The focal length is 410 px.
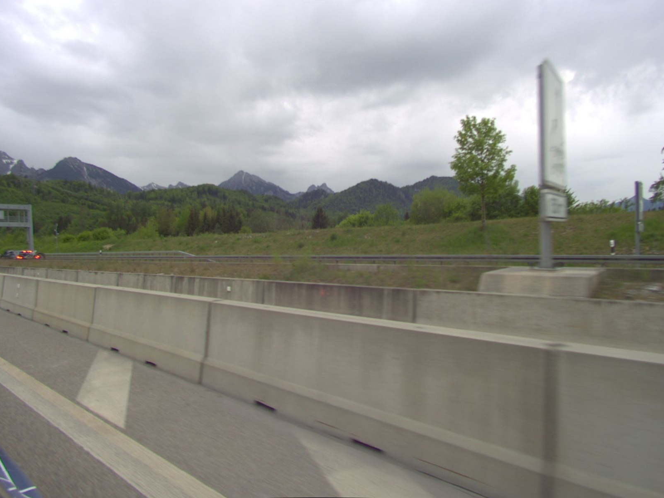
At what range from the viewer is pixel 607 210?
26.8 meters

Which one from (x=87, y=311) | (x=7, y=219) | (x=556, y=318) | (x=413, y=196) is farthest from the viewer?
(x=7, y=219)

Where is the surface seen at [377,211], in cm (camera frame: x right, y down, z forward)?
(419, -338, 3809)

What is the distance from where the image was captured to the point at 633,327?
15.3 ft

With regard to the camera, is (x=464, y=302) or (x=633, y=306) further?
(x=464, y=302)

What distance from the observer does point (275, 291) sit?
27.4ft

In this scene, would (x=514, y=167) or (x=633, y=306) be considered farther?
(x=514, y=167)

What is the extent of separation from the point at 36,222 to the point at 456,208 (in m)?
72.0

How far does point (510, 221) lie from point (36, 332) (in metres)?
26.0

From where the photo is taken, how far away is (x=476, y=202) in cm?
3099

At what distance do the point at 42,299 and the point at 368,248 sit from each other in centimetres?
2280

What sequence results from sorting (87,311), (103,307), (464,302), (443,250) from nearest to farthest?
1. (464,302)
2. (103,307)
3. (87,311)
4. (443,250)

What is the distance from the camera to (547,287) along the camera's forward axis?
17.8ft

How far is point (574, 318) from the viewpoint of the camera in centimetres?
504

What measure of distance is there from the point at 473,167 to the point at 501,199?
738 cm

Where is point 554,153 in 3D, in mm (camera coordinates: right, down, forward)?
(2921, -1219, 5516)

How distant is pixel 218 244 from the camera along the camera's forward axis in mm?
44769

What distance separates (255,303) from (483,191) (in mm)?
20399

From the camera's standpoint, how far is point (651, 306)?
15.0 feet

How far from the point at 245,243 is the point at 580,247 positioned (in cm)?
2885

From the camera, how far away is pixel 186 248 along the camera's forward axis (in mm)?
45761

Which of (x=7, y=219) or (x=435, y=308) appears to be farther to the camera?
(x=7, y=219)

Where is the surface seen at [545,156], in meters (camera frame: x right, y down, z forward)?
(3.03, -1.28, 5.95)
